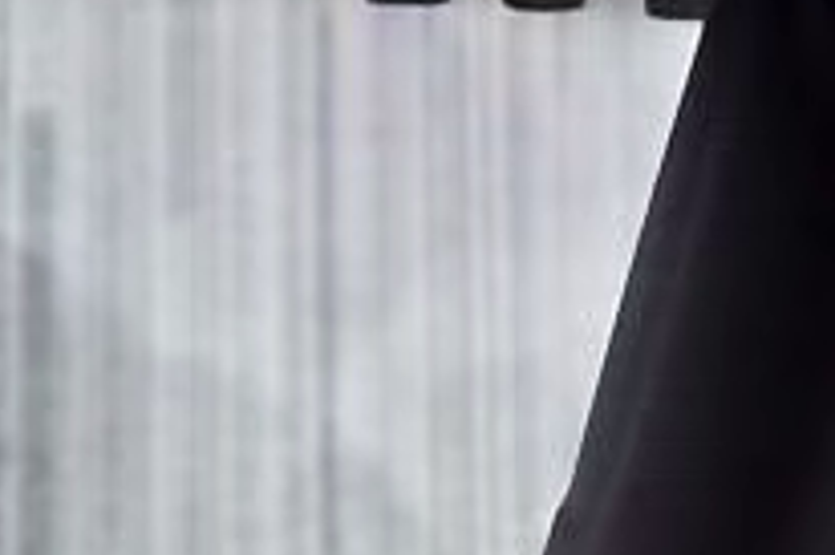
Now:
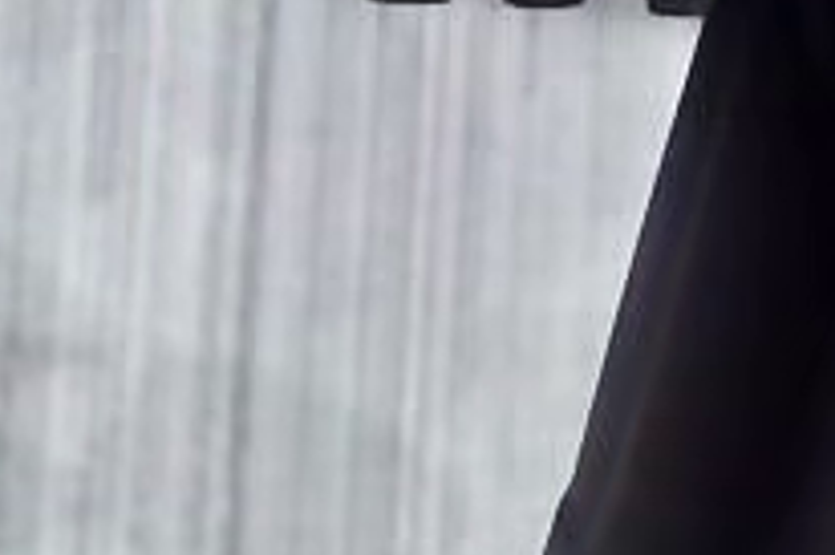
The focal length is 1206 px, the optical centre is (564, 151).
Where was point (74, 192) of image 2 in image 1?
[161, 209]
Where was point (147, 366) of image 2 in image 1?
[240, 368]
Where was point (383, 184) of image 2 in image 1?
[441, 181]
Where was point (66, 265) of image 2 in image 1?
[159, 278]
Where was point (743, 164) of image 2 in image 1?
on the gripper
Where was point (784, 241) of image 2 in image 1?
on the gripper
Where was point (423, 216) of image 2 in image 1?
[480, 209]
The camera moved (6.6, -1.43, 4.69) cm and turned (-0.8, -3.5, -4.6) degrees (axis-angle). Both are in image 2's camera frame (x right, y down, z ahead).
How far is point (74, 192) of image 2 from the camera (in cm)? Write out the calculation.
In image 1: (161, 209)
Lens distortion: small
Corrected for the turn = (161, 209) rotated by (0.8, 3.5, 4.6) degrees = (239, 162)
Parallax in x = 239 - 74 = 165 px
Pixels from centre = 239 - 564 = -325 px
Depth = (focal length × move right - pixels from centre × move ahead) / parallax = (1206 × 6.6 - (-325) × 4.69) / 165 = (7959.6 - (-1524.25)) / 165 = 9483.85 / 165 = 57.5 cm
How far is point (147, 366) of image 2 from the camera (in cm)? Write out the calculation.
In image 1: (240, 368)
Lens distortion: small
Corrected for the turn = (240, 368) rotated by (0.8, 3.5, 4.6) degrees = (303, 324)
Parallax in x = 303 - 147 = 156 px
Pixels from centre = 303 - 564 = -261 px
Depth = (focal length × move right - pixels from centre × move ahead) / parallax = (1206 × 6.6 - (-261) × 4.69) / 156 = (7959.6 - (-1224.09)) / 156 = 9183.69 / 156 = 58.9 cm
